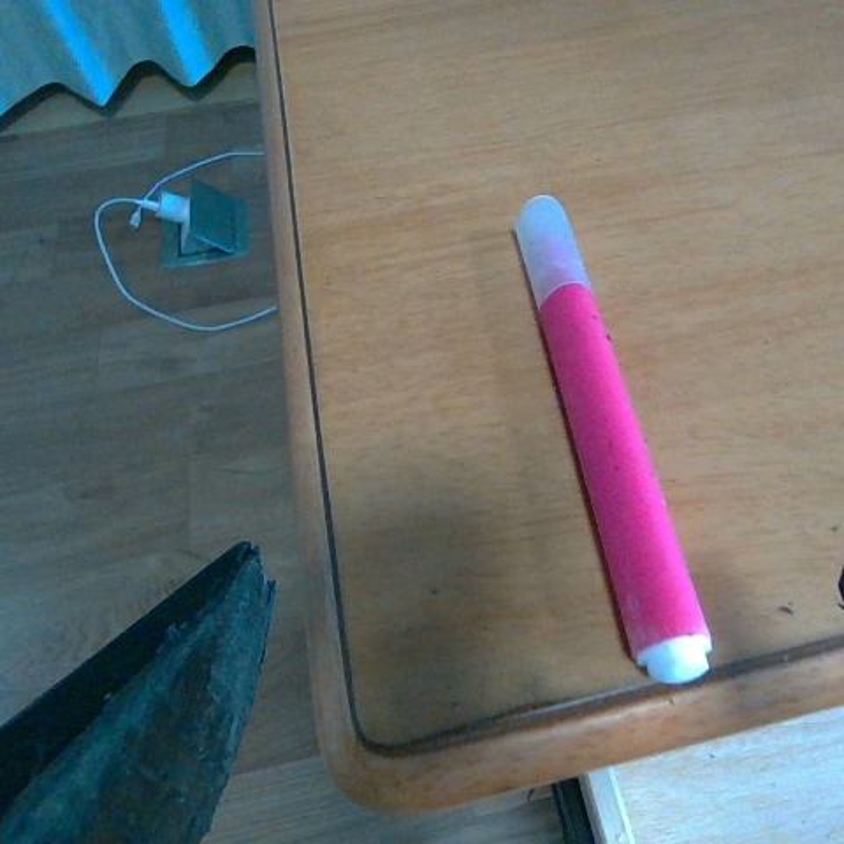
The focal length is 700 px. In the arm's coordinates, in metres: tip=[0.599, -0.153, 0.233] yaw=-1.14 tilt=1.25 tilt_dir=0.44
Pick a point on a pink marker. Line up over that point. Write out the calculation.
Pink marker: at (618, 477)
Going straight down, the gripper lands at: (528, 701)
Gap right in the image ≈ 0.020 m
Gap up in the image ≈ 0.040 m
Image right, in the arm's axes = (cos(yaw), sin(yaw)) = (cos(-1.14), sin(-1.14)) = (0.418, -0.909)
Image up, in the arm's axes = (-sin(yaw), cos(yaw)) = (0.909, 0.418)
Move = gap right × image right + gap up × image up = 0.020 × (0.418, -0.909) + 0.040 × (0.909, 0.418) = (0.045, -0.001) m
New position = tip + move = (0.599, -0.153) + (0.045, -0.001) = (0.644, -0.154) m
Distance to move = √(0.045² + (-0.001)²) = 0.045 m
Lined up to begin with (within 0.02 m)? 0.045 ≥ 0.02, so no
